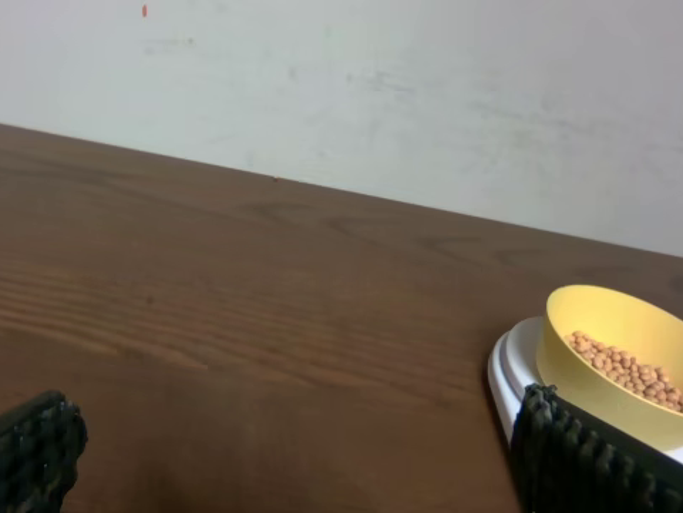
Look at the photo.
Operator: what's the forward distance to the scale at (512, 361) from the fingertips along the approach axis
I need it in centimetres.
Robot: 19.5
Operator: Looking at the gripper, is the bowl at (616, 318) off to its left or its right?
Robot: right
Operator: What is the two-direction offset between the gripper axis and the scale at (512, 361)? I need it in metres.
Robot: 0.151 right and 0.140 down
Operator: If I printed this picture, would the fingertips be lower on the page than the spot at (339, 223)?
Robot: yes
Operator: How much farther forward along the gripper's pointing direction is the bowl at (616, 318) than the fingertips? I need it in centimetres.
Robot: 22.1
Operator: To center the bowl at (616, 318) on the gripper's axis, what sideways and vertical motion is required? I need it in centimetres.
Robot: 23.7 right and 12.1 down
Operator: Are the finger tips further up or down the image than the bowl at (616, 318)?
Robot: down
